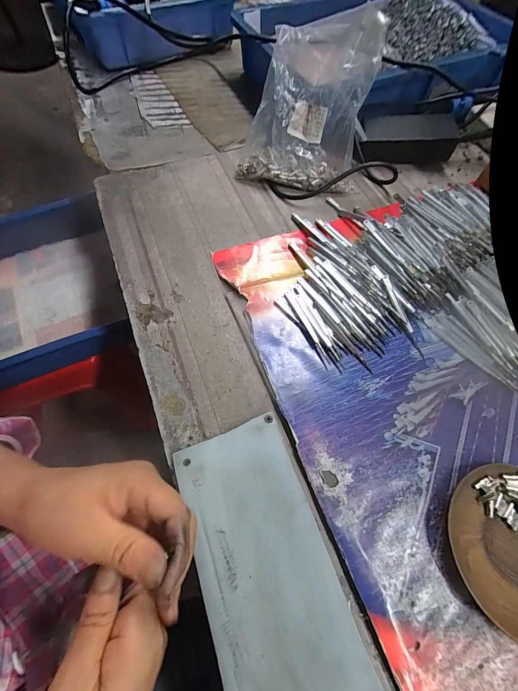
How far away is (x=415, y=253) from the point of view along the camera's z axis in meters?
0.333

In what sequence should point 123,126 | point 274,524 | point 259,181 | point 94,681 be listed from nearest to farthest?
1. point 94,681
2. point 274,524
3. point 259,181
4. point 123,126

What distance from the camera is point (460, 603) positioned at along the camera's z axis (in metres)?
0.218

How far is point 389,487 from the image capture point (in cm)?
25.2

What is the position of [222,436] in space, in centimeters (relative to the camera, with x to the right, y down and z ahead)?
(-3.1, 7.9, 25.8)

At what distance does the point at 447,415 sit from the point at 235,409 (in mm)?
202

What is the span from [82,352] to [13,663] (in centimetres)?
34.3

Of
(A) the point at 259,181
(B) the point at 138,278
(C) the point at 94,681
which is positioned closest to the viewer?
(C) the point at 94,681

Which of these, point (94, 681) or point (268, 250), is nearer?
point (94, 681)

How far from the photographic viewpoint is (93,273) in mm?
533

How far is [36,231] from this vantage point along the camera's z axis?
0.521 meters

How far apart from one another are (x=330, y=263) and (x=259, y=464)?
230 millimetres

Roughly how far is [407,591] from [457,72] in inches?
26.03

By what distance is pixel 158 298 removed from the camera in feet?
1.077

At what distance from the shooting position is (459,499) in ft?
0.790

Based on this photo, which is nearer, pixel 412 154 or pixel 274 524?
pixel 274 524

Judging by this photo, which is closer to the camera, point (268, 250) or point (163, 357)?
point (163, 357)

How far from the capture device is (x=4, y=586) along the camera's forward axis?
246 millimetres

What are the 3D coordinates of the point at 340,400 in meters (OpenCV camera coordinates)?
(0.078, 0.052, 0.285)

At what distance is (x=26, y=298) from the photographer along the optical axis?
1.652 ft

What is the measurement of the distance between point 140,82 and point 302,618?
0.757 metres

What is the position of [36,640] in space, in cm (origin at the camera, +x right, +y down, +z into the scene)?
(-17.4, 23.0, 23.2)

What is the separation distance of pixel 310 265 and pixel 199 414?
208 mm
